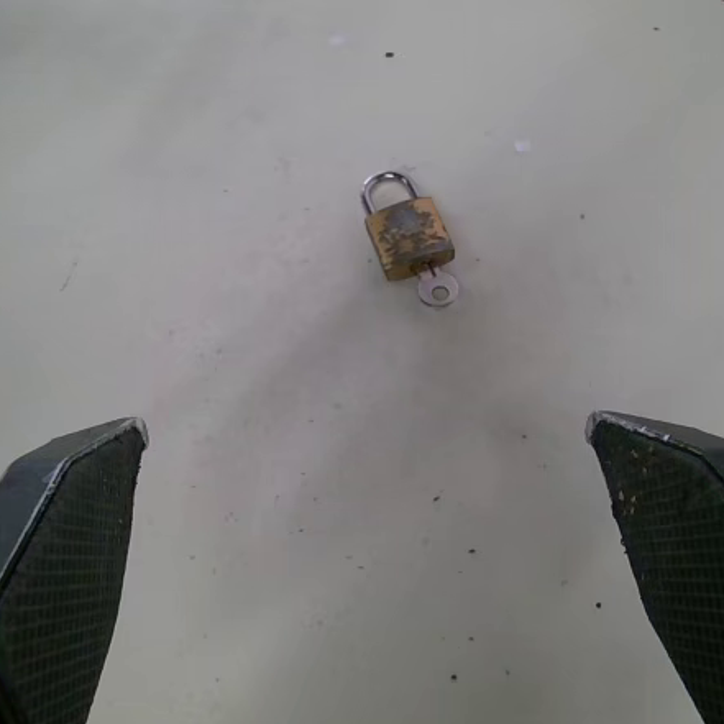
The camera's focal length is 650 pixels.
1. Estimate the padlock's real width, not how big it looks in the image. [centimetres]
About 2.2 cm
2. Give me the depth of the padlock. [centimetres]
About 20.1 cm
